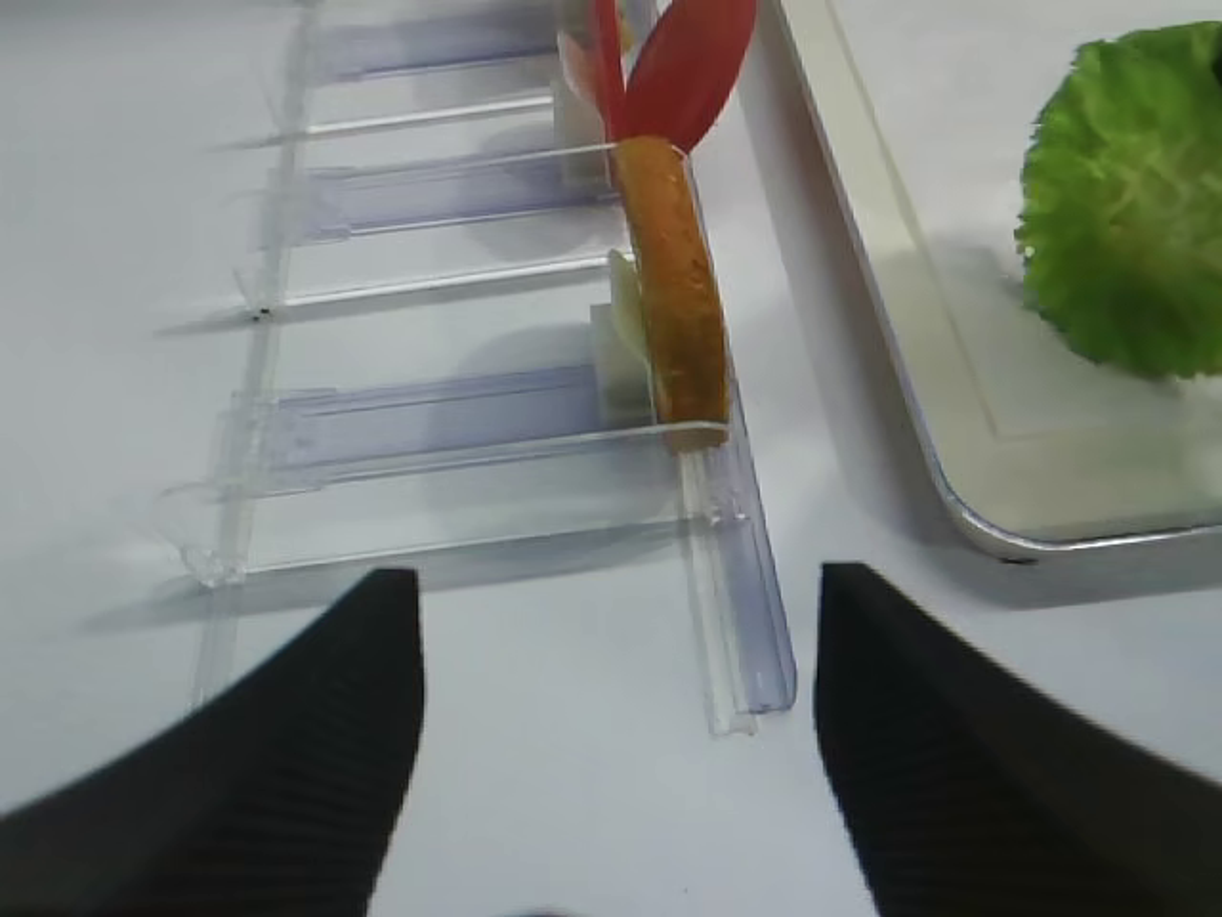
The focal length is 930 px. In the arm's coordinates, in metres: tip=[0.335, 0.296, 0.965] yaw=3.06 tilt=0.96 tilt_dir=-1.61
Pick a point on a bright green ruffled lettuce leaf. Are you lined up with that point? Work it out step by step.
Bright green ruffled lettuce leaf: at (1117, 237)
Where the gripper would land, going straight down: (650, 857)
Error right in the picture: about 0.169 m
Error up in the picture: about 0.186 m
Picture right, in the arm's axes = (cos(yaw), sin(yaw)) = (cos(3.06), sin(3.06)) = (-0.997, 0.082)
Picture up, in the arm's axes = (-sin(yaw), cos(yaw)) = (-0.082, -0.997)
Move = error right * picture right + error up * picture up = 0.169 * (-0.997, 0.082) + 0.186 * (-0.082, -0.997) = (-0.184, -0.172) m
Goal = tip + move = (0.335, 0.296) + (-0.184, -0.172) = (0.151, 0.124) m
Length of the move = sqrt((-0.184)^2 + (-0.172)^2) = 0.252 m
Lined up (within 0.02 m)? 0.252 >= 0.02, so no
